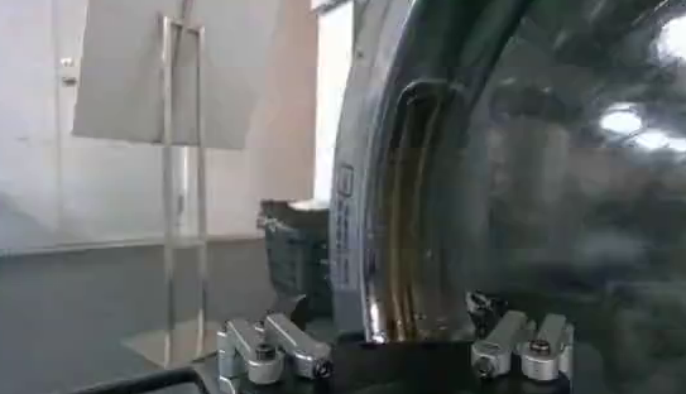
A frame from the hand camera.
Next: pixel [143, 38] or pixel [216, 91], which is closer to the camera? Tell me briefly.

Closer: pixel [143, 38]

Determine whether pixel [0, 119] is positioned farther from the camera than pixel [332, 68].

Yes.

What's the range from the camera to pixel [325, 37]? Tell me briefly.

212 cm, roughly.

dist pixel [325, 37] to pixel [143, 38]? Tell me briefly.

Roughly 102 cm.

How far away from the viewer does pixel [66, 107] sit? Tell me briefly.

Estimated at 286 cm.

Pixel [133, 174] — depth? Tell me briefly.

311 cm, roughly.

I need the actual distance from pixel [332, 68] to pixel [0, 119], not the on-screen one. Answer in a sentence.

My estimate is 215 cm.

